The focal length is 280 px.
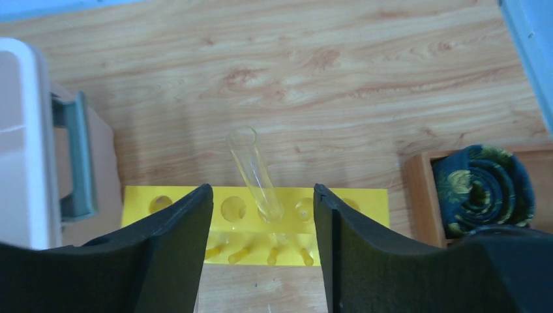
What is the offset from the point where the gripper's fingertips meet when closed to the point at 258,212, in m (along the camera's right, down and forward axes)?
(-0.007, 0.029, 0.086)

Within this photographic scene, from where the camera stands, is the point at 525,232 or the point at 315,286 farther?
the point at 315,286

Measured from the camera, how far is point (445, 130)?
1.110ft

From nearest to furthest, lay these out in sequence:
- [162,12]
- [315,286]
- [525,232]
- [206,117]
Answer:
1. [525,232]
2. [315,286]
3. [206,117]
4. [162,12]

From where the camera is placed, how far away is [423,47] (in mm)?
367

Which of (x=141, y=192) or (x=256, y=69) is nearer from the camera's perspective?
(x=141, y=192)

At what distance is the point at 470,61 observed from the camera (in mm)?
358

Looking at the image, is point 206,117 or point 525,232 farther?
point 206,117

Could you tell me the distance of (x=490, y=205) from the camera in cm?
27.6

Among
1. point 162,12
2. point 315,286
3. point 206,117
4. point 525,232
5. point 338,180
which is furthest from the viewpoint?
point 162,12

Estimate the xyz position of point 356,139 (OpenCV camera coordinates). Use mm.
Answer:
(100, -19, 341)

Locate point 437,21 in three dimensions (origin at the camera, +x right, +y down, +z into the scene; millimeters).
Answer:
(221, -181, 375)

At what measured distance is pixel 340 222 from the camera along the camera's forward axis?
0.094 metres

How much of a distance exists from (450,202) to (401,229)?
70 millimetres

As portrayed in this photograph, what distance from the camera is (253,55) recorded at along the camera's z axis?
0.377 metres

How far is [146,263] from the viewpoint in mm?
72

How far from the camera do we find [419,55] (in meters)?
0.364

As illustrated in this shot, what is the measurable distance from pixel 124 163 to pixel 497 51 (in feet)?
1.635

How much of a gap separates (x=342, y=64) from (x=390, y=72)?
0.202ft

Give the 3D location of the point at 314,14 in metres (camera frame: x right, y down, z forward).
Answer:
(0.057, -0.195, 0.387)

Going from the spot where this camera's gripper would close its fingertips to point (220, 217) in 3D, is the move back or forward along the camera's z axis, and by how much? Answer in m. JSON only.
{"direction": "forward", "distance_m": 0.088}

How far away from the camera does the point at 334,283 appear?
9.8cm

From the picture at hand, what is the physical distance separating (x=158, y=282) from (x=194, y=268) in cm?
3.6

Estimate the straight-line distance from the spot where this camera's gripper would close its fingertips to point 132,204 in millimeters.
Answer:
154

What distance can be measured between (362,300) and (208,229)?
88mm

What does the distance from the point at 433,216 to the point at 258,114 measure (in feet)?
0.733

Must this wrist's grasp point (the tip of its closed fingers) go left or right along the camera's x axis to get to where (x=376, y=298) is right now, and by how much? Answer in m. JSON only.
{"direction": "right", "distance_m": 0.028}
